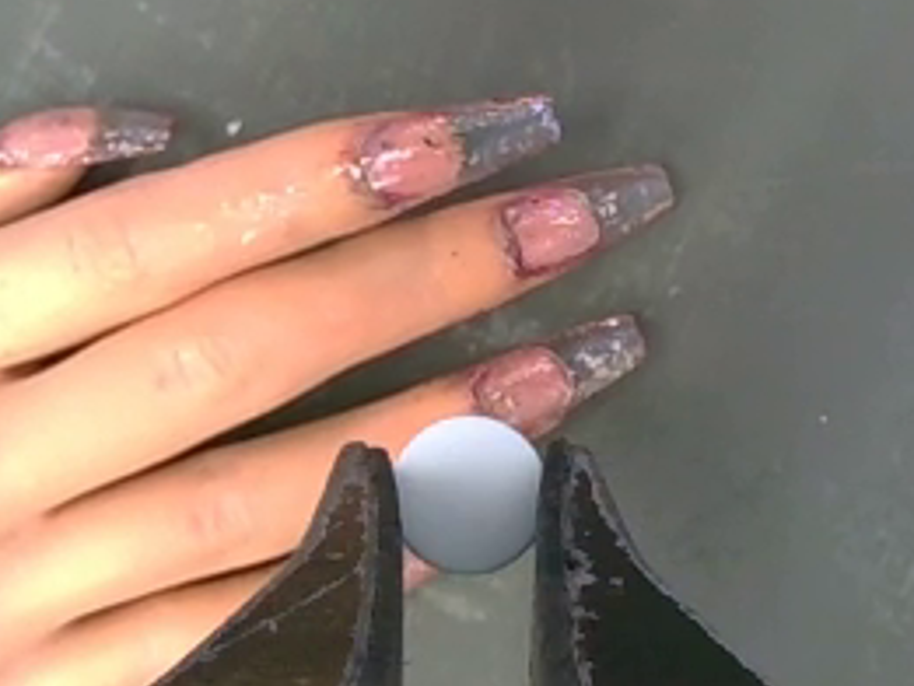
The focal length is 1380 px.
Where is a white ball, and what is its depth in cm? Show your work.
Pixel: (471, 470)
Edge pixels: (469, 418), (469, 572)
Size in pixels = 572 − 418 = 154 px
Physical size ≈ 1.5 cm
Depth = focal length × physical size / size in pixels = 1380 × 1.5 / 154 = 13.4 cm
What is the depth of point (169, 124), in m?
0.192
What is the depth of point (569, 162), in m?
0.188
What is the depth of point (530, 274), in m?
0.175
